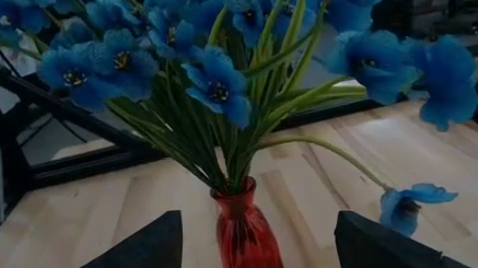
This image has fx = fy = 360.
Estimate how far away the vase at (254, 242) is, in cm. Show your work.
Physical size: about 4.5 cm
Opposite edges: (221, 252), (273, 237)
Apparent size = sqrt((273 - 221)^2 + (252 - 237)^2) = 54 px
Distance from the camera = focal length * physical size / apparent size = 360 * 4.5 / 54 = 30.0 cm
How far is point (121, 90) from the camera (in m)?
0.166
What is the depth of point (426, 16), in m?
4.272
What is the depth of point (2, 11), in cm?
16.4
